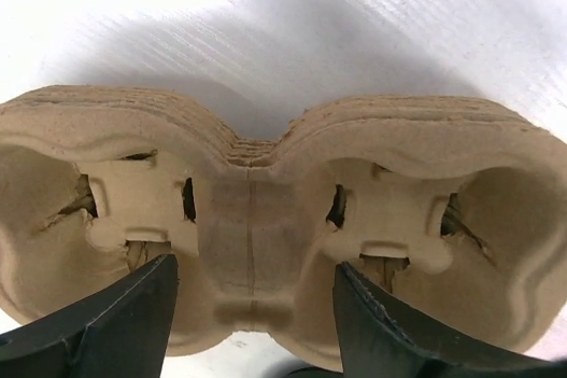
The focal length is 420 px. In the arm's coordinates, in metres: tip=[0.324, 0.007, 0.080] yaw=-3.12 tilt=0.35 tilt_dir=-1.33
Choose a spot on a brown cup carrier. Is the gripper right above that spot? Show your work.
Brown cup carrier: at (465, 209)
Spot straight below the gripper: (254, 263)
Offset right in the picture ≈ 0.080 m
Offset up in the picture ≈ 0.010 m
Picture right, in the arm's axes = (cos(yaw), sin(yaw)) = (cos(-3.12), sin(-3.12)) = (-1.000, -0.022)
Picture up, in the arm's axes = (-sin(yaw), cos(yaw)) = (0.022, -1.000)
Move = offset right · picture right + offset up · picture up = 0.080 · (-1.000, -0.022) + 0.010 · (0.022, -1.000) = (-0.080, -0.012) m
Target = tip + move = (0.324, 0.007) + (-0.080, -0.012) = (0.244, -0.005) m
Distance to move = √((-0.080)² + (-0.012)²) = 0.081 m
Lined up (within 0.02 m)? 0.081 ≥ 0.02, so no
